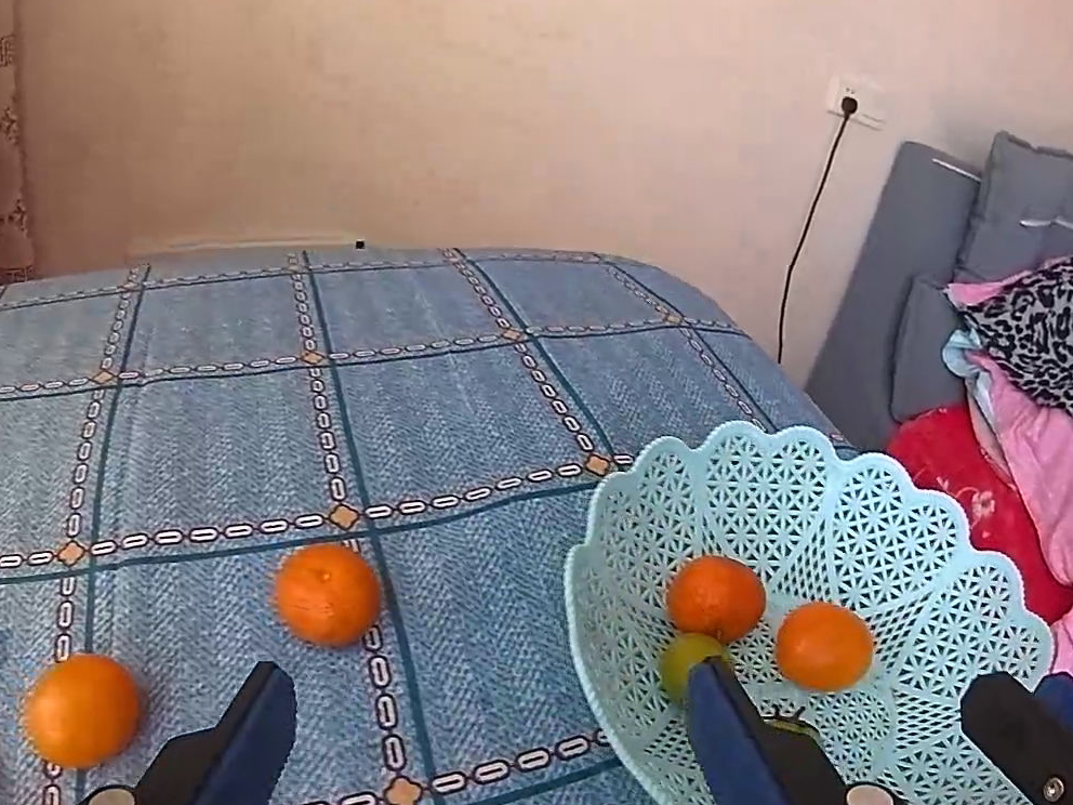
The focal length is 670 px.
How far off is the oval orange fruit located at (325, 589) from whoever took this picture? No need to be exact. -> 23 centimeters
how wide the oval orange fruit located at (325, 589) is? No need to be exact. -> 4 centimeters
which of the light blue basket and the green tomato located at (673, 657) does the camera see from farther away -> the light blue basket
